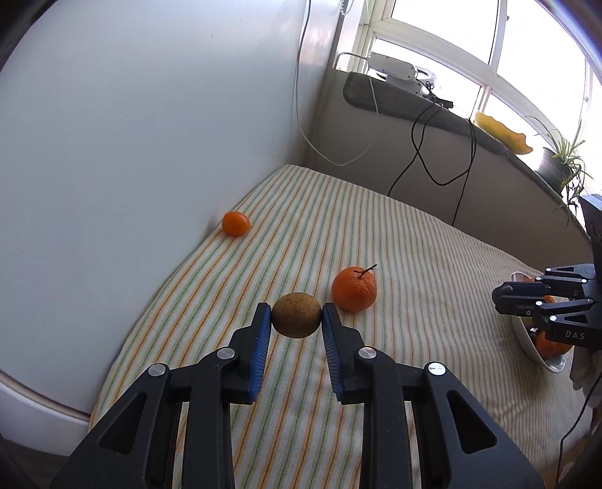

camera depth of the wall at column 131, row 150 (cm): 9.5
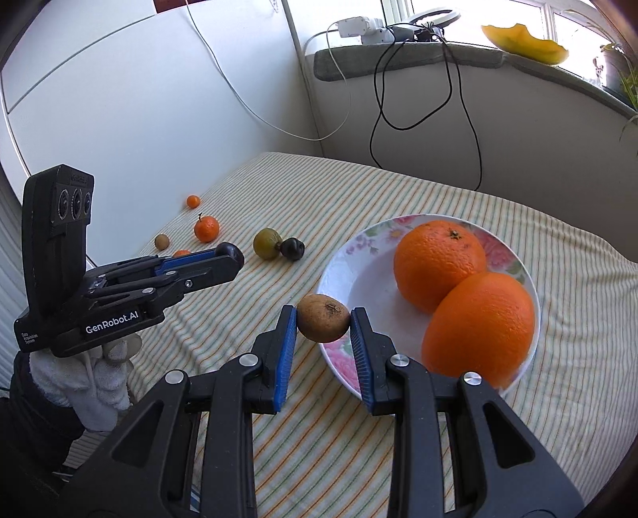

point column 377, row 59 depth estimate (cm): 36.9
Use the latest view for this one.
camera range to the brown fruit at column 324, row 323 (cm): 11.1
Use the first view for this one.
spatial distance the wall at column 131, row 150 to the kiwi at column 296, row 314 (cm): 12.5
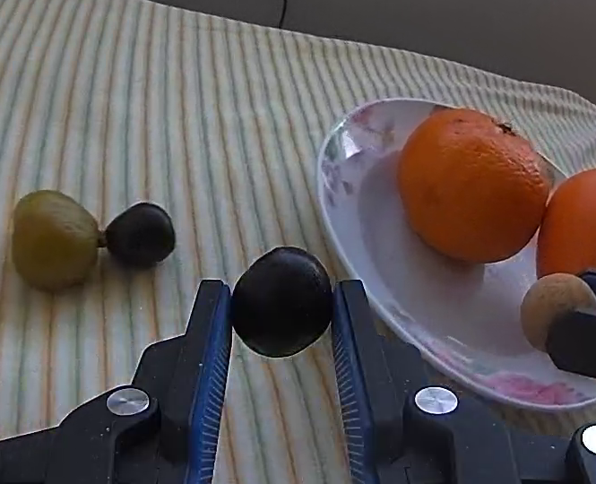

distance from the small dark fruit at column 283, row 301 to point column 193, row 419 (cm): 4.3
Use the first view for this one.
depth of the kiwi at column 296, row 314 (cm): 10.4
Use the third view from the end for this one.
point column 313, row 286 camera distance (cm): 19.8
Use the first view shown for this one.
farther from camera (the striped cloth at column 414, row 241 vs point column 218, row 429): striped cloth at column 414, row 241
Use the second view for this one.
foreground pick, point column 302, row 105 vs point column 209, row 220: point column 209, row 220
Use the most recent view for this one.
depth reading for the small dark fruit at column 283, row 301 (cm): 11.8
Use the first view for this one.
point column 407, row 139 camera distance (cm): 43.4
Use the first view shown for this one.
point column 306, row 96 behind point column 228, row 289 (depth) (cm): 17.4
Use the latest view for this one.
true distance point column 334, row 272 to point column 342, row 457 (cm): 8.1
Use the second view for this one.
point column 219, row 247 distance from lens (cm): 17.5
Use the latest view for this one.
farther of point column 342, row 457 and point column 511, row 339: point column 511, row 339
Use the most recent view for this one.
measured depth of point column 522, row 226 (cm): 22.6
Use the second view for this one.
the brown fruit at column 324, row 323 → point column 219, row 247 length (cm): 10.8
